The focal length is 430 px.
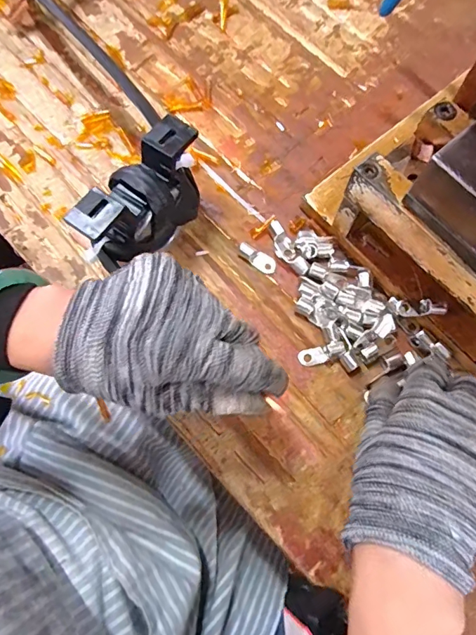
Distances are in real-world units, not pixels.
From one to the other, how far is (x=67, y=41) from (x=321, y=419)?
1.333 ft

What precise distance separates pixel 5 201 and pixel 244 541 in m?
0.396

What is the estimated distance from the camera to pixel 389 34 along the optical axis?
0.405 meters

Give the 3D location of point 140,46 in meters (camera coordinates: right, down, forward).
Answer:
(-0.091, -0.252, 0.400)

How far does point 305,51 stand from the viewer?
40.0 cm

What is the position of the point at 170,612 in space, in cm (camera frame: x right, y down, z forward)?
(-5.3, 22.9, 33.4)

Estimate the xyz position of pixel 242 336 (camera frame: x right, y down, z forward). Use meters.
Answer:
(0.002, 0.010, 0.217)

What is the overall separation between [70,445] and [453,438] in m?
0.325

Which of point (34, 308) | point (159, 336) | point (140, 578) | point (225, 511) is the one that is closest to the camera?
point (159, 336)

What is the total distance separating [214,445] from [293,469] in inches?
2.19

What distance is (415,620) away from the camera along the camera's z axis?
19.9cm

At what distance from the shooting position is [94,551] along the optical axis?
1.103 ft

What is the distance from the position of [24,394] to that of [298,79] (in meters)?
0.396

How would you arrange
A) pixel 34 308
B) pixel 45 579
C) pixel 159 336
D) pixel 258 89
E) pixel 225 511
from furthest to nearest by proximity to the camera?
pixel 225 511, pixel 258 89, pixel 45 579, pixel 34 308, pixel 159 336

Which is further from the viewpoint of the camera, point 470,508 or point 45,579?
point 45,579

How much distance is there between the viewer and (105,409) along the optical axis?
0.412m

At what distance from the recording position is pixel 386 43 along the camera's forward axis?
1.323 ft

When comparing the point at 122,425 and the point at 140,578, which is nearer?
the point at 140,578

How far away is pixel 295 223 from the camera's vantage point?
1.126 ft

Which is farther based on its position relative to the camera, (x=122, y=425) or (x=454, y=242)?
(x=122, y=425)

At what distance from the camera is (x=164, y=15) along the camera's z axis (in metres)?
0.408

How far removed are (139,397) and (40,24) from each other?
0.403 m

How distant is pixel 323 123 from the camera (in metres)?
0.376
